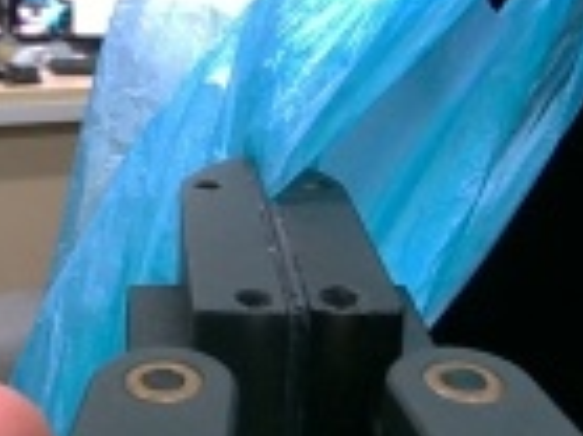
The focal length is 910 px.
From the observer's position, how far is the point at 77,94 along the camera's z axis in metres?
1.77

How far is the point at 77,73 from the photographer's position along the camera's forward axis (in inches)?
78.36

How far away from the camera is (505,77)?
0.556 ft

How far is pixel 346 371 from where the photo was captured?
0.274 feet

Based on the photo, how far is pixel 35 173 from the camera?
1743 mm

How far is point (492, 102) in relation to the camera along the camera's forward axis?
0.554 ft
